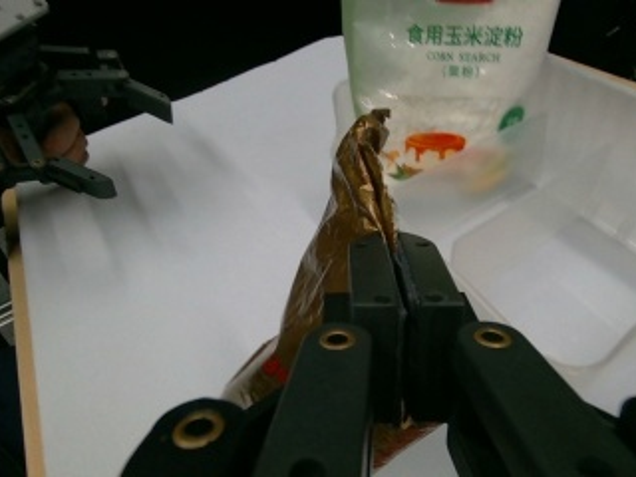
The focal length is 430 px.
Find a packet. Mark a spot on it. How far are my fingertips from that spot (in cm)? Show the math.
Where the fingertips would meet: pixel (387, 263), depth ~ 11.2 cm
Packet: pixel (446, 54), depth ~ 27.0 cm
Forward = object depth - fingertip depth = 27.0 - 11.2 = 15.8 cm
Right of the fingertips ~ 5.0 cm
Down from the fingertips ~ -12.2 cm
Total distance = sqrt(forward**2 + right**2 + down**2) = sqrt(15.8**2 + 5.0**2 + (-12.2)**2) = 20.6 cm
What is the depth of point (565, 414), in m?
0.054
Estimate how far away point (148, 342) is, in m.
0.284
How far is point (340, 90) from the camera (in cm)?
29.2
